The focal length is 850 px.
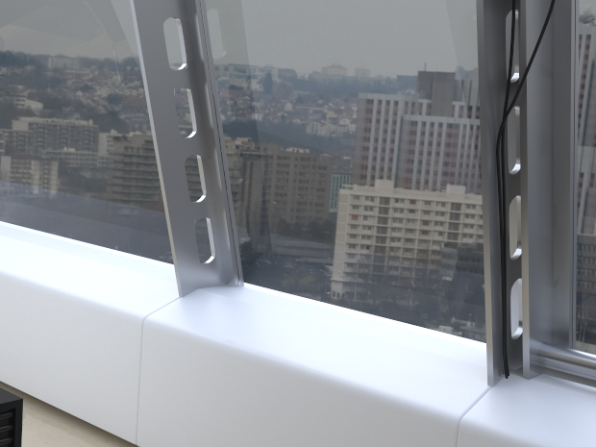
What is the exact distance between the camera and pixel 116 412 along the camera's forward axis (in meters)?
3.82

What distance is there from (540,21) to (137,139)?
2.20 meters

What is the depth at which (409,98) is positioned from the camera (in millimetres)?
3071

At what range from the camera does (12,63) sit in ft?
15.2

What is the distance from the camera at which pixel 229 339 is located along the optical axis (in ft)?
11.1

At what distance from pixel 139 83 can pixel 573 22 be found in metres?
2.11

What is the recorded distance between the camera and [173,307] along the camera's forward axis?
12.3 ft

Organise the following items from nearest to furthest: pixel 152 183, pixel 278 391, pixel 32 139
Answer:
pixel 278 391
pixel 152 183
pixel 32 139

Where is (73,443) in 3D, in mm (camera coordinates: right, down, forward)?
(-1020, 1001, 3841)

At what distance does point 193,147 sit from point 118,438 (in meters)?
1.40

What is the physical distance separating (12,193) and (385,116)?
2.81 meters

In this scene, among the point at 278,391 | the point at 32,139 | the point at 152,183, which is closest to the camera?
the point at 278,391

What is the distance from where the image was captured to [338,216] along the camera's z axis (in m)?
3.47

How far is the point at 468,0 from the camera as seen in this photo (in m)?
2.80

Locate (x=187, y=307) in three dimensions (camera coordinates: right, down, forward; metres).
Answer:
(-0.48, 0.37, 3.72)

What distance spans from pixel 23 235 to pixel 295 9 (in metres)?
2.52

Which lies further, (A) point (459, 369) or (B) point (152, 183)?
(B) point (152, 183)

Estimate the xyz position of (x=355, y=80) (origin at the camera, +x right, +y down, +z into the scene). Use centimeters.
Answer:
(21, -53, 320)

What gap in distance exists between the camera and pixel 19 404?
1.93 m

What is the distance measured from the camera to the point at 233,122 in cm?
369

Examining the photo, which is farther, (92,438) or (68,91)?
(68,91)

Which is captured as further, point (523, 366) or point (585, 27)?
point (523, 366)

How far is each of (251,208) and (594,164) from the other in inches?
62.1
